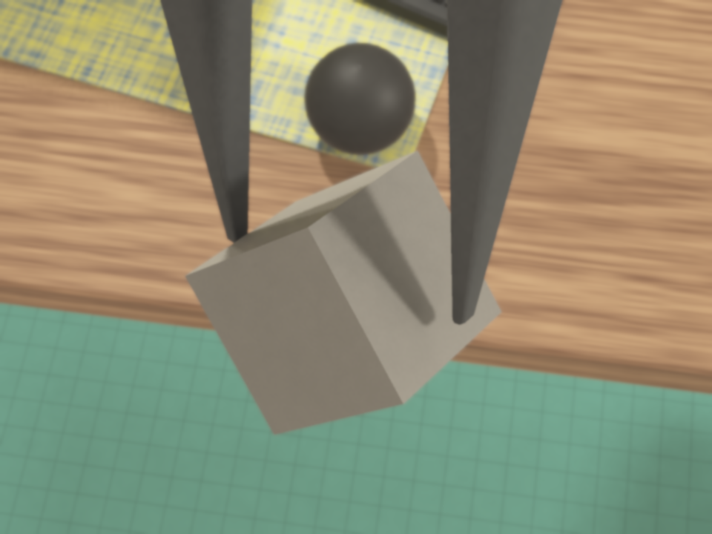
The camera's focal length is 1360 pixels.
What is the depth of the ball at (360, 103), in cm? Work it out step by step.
Real span ≈ 5.5 cm
Edges: (360, 42), (360, 154)
Span in pixels = 154 − 42 = 112 px
Depth = focal length × real span ÷ span in pixels = 1360 × 5.5 ÷ 112 = 66.8 cm
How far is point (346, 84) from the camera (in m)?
0.658
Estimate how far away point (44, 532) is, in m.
1.398
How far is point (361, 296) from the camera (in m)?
0.336
